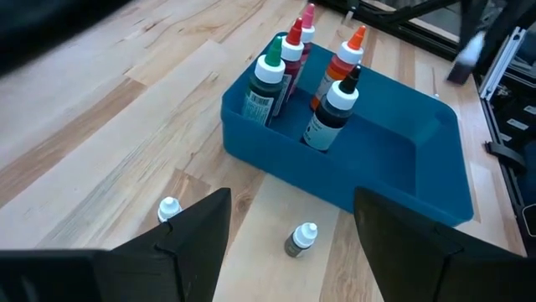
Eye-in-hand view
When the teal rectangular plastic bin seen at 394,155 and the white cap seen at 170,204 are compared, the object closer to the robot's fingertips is the white cap.
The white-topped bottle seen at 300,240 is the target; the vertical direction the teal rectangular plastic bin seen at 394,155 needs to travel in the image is down.
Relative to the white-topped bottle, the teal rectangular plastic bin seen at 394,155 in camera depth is farther.
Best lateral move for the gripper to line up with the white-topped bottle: right.
